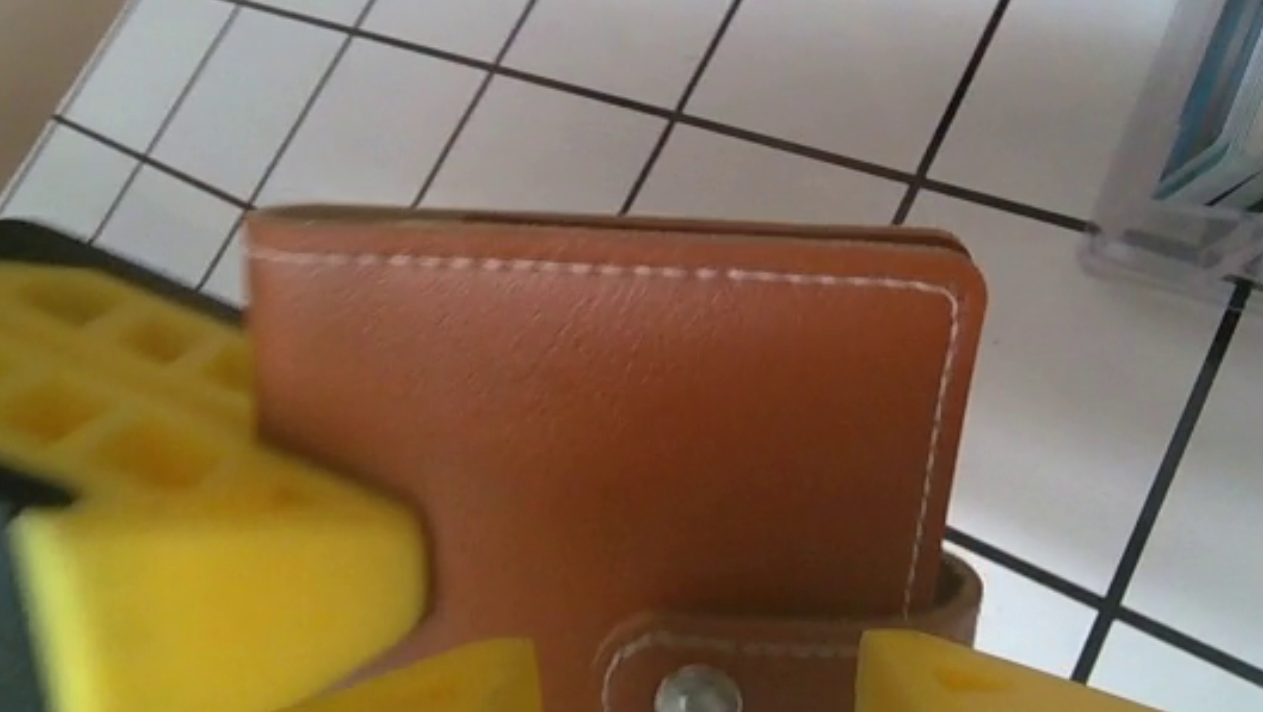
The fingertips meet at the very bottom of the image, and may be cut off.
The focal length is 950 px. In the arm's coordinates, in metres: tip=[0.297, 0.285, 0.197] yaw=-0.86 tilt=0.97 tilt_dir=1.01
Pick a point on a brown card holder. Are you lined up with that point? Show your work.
Brown card holder: at (669, 438)
Spot straight below the gripper: (737, 691)
Gap right in the image ≈ -0.001 m
Gap up in the image ≈ 0.023 m
Image right, in the arm's axes = (cos(yaw), sin(yaw)) = (cos(-0.86), sin(-0.86)) = (0.652, -0.758)
Image up, in the arm's axes = (-sin(yaw), cos(yaw)) = (0.758, 0.652)
Move = gap right * image right + gap up * image up = -0.001 * (0.652, -0.758) + 0.023 * (0.758, 0.652) = (0.017, 0.016) m
New position = tip + move = (0.297, 0.285) + (0.017, 0.016) = (0.314, 0.301) m
Length of the move = sqrt(0.017^2 + 0.016^2) = 0.023 m
Lined up (within 0.02 m)? 0.023 >= 0.02, so no
